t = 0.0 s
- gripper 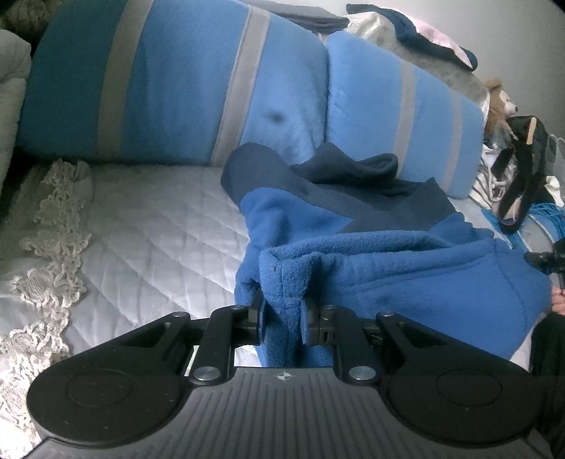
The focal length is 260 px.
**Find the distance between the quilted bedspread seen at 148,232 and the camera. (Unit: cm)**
~28.1 cm

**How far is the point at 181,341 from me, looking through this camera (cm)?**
~8.0 cm

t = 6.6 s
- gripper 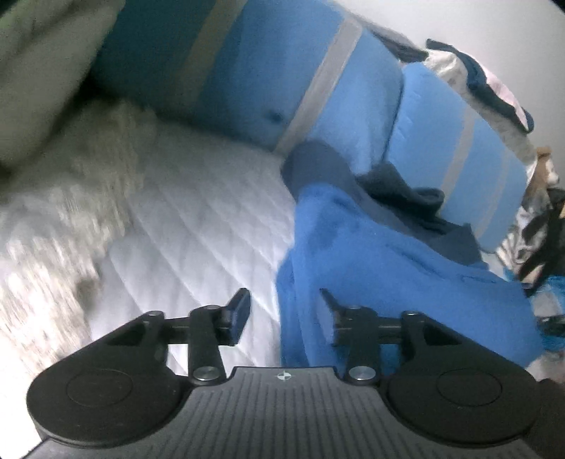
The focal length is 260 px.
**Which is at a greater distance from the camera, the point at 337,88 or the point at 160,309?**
the point at 337,88

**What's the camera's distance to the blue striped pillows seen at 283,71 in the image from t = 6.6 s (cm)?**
~36.2 cm

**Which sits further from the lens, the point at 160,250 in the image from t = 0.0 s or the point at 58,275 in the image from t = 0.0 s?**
the point at 160,250 in the image from t = 0.0 s

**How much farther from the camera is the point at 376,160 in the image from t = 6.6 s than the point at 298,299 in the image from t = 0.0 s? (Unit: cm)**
35.4 cm

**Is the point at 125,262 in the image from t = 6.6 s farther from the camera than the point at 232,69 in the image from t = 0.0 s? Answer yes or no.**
no

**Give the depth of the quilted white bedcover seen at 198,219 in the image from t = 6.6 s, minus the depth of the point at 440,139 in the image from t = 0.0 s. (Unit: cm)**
-29.8 cm

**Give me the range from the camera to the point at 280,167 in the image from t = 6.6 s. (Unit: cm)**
~43.6 cm

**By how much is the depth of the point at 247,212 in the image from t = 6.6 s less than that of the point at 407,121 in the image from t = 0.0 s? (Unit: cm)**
20.5 cm

